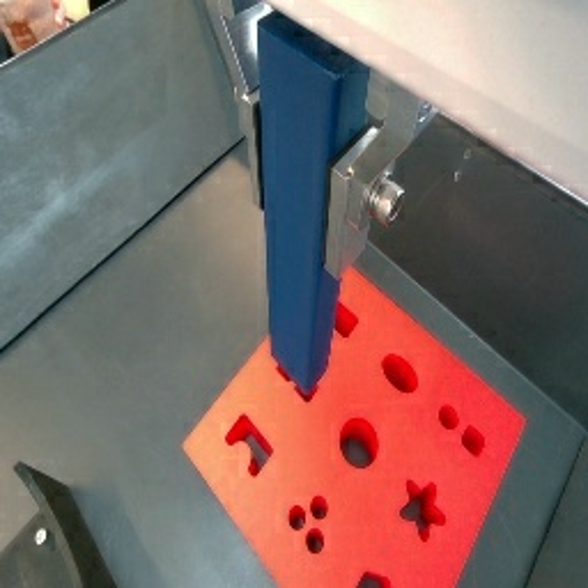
(1) Please tell me the depth of the point at (157, 212) as seen from the camera.
Solution: ~0.522 metres.
(2) For this image, determine the depth of the point at (295, 99).
Solution: ~0.110 metres.
(3) What's farther from the viewpoint: the point at (451, 391) or the point at (472, 76)?
Solution: The point at (451, 391).
(4) how far is the point at (472, 76) from the point at (157, 212) in real life
Solution: ~0.512 metres.
(5) How far is the point at (219, 173) located from the point at (451, 391)?
Solution: ~0.397 metres.
(6) Estimate the extra distance from the camera to the point at (506, 253) compared with the point at (299, 329).
Solution: ~0.193 metres.
